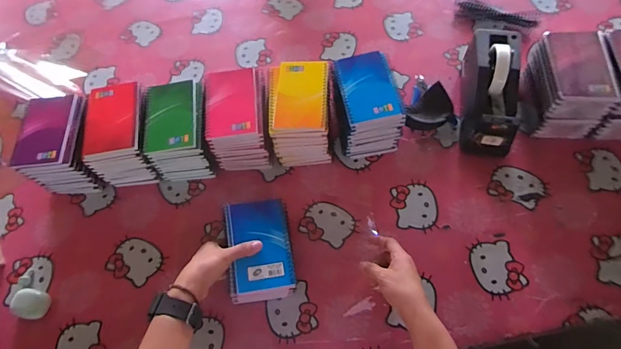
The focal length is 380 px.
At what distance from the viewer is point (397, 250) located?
21.28 inches

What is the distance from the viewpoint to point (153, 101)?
624 mm

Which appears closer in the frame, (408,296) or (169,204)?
(408,296)

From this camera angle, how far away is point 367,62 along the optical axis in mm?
638

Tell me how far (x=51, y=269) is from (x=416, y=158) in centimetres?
63.9

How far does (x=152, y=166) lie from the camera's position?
0.637 meters

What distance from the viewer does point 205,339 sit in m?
0.562

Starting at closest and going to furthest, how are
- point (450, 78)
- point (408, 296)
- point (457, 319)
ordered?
point (408, 296), point (457, 319), point (450, 78)

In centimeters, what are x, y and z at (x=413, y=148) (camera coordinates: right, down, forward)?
(18.3, -4.5, 67.3)

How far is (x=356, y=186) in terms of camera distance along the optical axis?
2.144 feet

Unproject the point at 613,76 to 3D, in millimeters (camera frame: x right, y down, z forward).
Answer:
(456, -148, 573)

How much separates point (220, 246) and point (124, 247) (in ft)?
0.647

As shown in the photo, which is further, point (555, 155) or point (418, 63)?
point (418, 63)

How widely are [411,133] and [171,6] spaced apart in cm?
61.1

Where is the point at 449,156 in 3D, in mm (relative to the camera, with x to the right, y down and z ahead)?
(241, -32, 663)

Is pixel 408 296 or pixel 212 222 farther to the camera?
pixel 212 222

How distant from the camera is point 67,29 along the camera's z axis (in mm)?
860

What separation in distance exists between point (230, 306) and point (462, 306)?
1.136ft

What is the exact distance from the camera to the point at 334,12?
0.832 meters

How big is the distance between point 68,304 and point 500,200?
71.4cm

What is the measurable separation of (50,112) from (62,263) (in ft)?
0.818

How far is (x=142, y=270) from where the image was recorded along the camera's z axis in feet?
2.008

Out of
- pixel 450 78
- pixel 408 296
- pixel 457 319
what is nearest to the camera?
pixel 408 296
